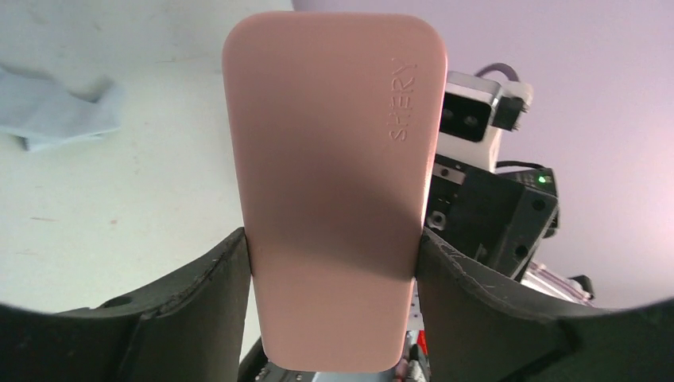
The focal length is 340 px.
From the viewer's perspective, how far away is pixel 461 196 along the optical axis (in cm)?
24.7

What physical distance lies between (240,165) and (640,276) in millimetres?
933

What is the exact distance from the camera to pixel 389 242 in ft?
0.411

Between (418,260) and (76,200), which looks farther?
(76,200)

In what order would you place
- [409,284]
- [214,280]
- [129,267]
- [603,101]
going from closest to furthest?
[214,280]
[409,284]
[129,267]
[603,101]

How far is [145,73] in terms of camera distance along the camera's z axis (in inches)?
15.01

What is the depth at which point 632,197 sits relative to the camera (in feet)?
2.205

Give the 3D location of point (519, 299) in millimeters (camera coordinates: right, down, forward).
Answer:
(37, 22, 70)

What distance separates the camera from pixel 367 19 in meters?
0.094

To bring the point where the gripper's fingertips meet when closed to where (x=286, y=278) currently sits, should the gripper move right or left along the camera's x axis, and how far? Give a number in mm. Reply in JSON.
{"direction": "left", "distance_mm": 19}

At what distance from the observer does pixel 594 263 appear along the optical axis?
74.9cm

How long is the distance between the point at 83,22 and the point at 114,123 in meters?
0.101

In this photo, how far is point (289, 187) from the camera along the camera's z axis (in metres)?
0.116

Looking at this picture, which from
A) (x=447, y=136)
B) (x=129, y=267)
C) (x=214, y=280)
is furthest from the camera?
(x=129, y=267)

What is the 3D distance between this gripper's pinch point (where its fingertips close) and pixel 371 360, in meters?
0.059

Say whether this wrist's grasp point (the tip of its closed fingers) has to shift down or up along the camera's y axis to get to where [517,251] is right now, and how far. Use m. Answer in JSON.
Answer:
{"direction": "down", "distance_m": 0.020}

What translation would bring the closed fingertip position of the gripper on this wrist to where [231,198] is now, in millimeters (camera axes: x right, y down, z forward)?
(-150, -9, 333)

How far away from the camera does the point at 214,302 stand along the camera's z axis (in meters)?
0.091

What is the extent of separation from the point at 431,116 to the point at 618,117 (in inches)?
28.61

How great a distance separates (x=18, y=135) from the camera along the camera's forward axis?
10.76 inches

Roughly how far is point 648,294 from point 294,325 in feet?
3.027

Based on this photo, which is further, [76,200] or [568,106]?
[568,106]

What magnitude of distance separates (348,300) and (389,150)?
0.064 meters

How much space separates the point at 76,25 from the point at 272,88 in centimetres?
34.3

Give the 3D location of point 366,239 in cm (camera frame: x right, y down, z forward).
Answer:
(1.0, 1.7, 12.5)

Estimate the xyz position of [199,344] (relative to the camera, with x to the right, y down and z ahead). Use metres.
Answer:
(-0.034, 0.037, 0.082)

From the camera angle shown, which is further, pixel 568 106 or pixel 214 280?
pixel 568 106
